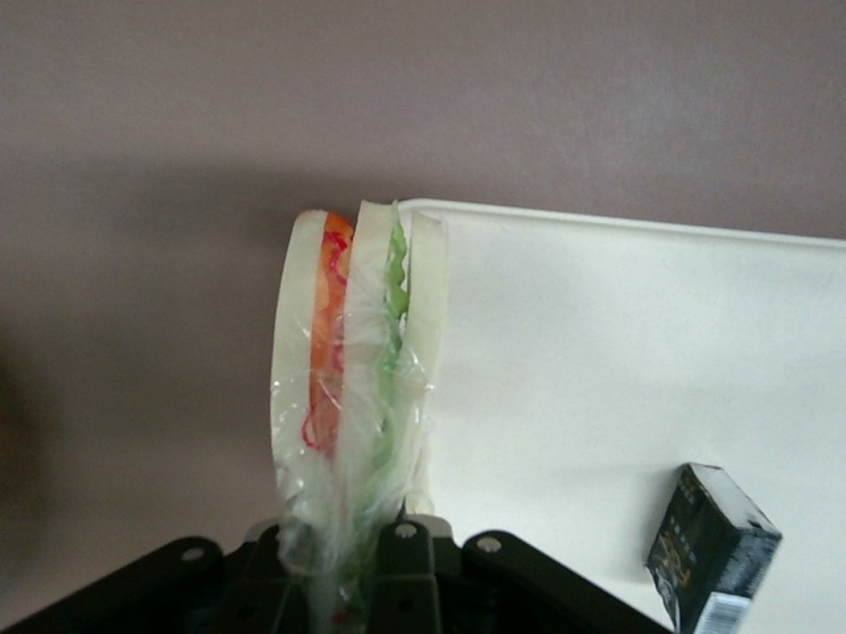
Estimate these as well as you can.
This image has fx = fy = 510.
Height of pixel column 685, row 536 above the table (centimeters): 2.9
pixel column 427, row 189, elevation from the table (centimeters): 0.0
